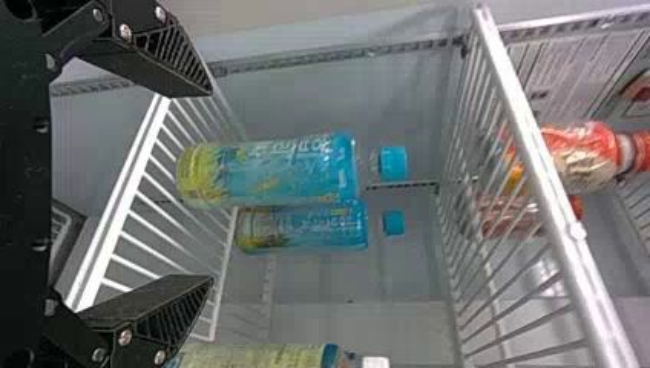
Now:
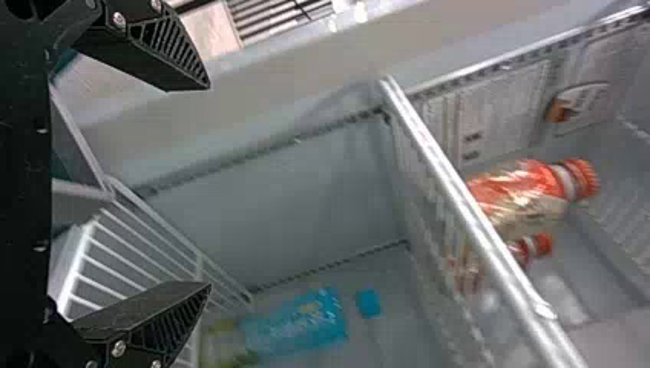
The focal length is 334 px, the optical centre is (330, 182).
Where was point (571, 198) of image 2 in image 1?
[623, 166]
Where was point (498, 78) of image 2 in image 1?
[591, 37]
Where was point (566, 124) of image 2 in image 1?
[640, 106]
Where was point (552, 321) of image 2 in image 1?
[581, 242]
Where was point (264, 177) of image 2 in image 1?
[328, 83]
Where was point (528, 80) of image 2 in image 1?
[621, 46]
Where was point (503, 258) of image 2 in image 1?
[553, 186]
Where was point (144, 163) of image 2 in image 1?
[225, 41]
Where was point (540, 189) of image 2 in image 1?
[598, 150]
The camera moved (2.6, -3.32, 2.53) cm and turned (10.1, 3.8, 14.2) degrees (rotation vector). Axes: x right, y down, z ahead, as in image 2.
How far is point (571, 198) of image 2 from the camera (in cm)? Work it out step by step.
In image 1: (623, 166)
Lens distortion: small
Without the rotation = (623, 166) rotated by (-10.1, -3.8, -14.2) degrees = (578, 159)
Shift in y = 159 - 198 = -39 px
Pixels from centre = 159 - 182 = -23 px
Depth = (focal length · move down - pixels from centre · move ahead) / shift = (334 · (-3.32) - (-23) · 2.53) / (-39) = (-1108.88 - (-58.19)) / (-39) = -1050.69 / (-39) = 26.9 cm
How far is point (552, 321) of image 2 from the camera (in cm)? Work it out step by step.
In image 1: (581, 242)
Lens distortion: small
Without the rotation = (581, 242) rotated by (-10.1, -3.8, -14.2) degrees = (569, 239)
Shift in y = 239 - 321 = -82 px
Pixels from centre = 239 - 182 = 57 px
Depth = (focal length · move down - pixels from centre · move ahead) / shift = (334 · (-3.32) - 57 · 2.53) / (-82) = (-1108.88 - 144.21) / (-82) = -1253.09 / (-82) = 15.3 cm
